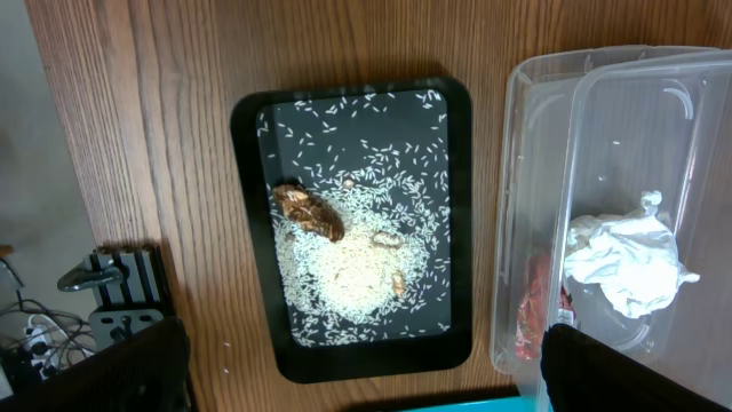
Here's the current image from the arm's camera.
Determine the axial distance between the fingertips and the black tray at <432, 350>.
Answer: Along where the gripper points, the separation between its tips and the black tray at <432, 350> is 216 millimeters.
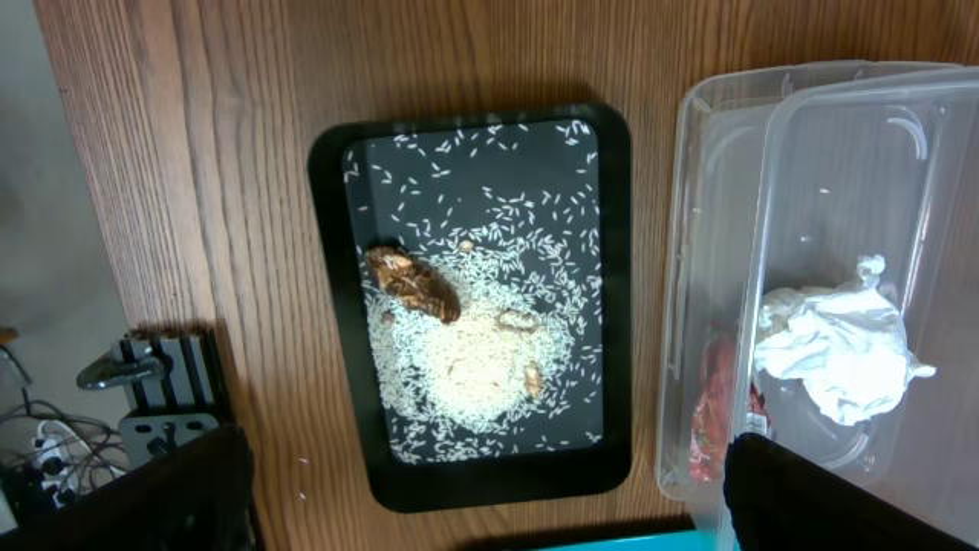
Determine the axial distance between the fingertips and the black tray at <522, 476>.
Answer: Along where the gripper points, the separation between its tips and the black tray at <522, 476> is 212 millimeters.
